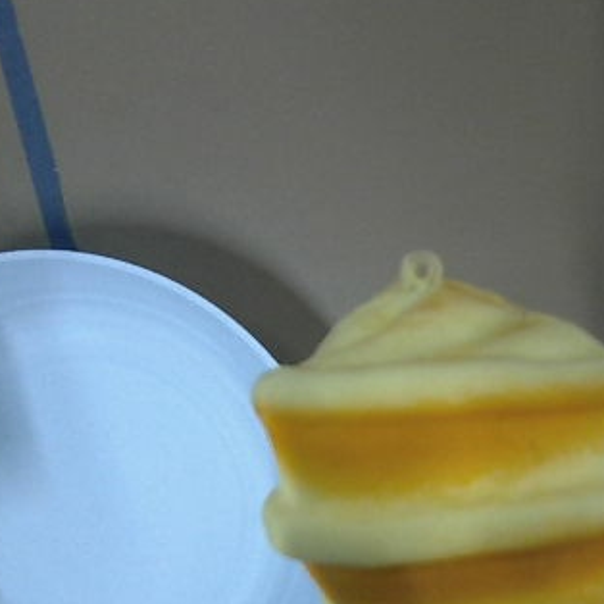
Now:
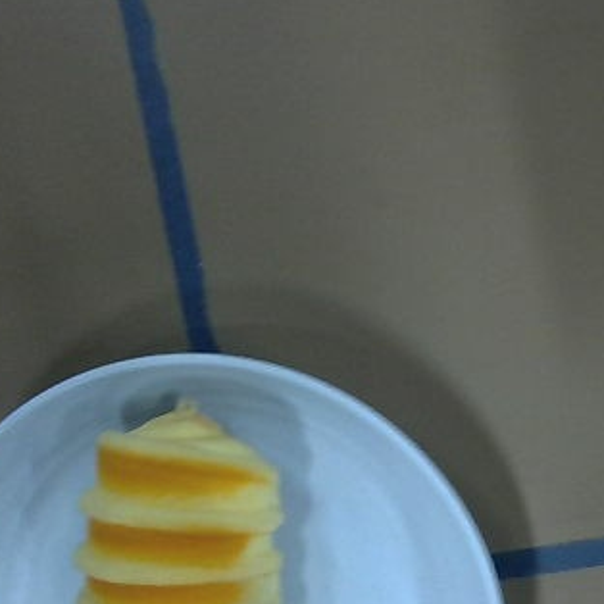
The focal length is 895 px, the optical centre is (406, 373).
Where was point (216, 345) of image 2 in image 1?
[74, 244]
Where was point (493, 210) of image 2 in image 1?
[323, 114]
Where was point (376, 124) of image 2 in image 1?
[211, 32]
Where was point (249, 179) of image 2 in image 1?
[96, 87]
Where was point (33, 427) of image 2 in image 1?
out of view
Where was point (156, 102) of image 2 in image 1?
[6, 15]
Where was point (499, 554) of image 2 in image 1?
hidden
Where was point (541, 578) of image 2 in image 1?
hidden
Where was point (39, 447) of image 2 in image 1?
out of view
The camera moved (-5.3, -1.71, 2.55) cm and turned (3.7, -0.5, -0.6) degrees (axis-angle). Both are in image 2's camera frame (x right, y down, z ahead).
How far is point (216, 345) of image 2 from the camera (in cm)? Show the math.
In image 1: (74, 244)
Lens distortion: small
With the camera's turn undone = (74, 244) rotated by (-3.7, 0.5, 0.6) degrees = (86, 299)
Disparity in x = 86 - 216 = -130 px
Pixels from centre = 86 - 406 = -320 px
Depth = (focal length * move right - pixels from centre * move ahead) / disparity = (895 * (-5.3) - (-320) * 2.55) / (-130) = (-4743.5 - (-816)) / (-130) = -3927.5 / (-130) = 30.2 cm
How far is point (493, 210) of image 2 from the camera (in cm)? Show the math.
In image 1: (323, 114)
Lens distortion: small
With the camera's turn undone = (323, 114) rotated by (-3.7, 0.5, 0.6) degrees = (335, 175)
Disparity in x = 335 - 493 = -158 px
Pixels from centre = 335 - 406 = -71 px
Depth = (focal length * move right - pixels from centre * move ahead) / disparity = (895 * (-5.3) - (-71) * 2.55) / (-158) = (-4743.5 - (-181.05)) / (-158) = -4562.45 / (-158) = 28.9 cm
